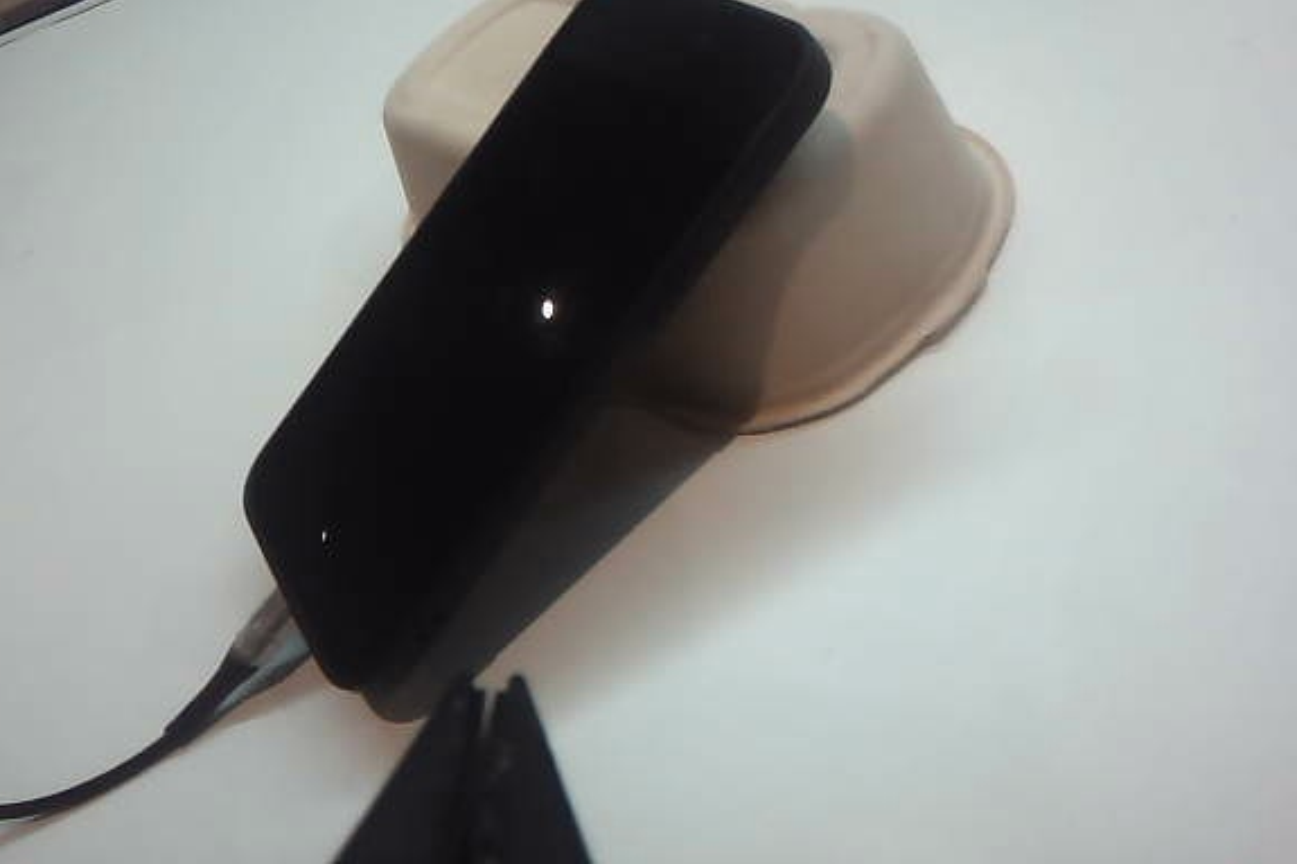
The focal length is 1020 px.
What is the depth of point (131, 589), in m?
0.276
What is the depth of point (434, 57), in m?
0.309
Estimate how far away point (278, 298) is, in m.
0.344
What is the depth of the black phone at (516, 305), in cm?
21.6
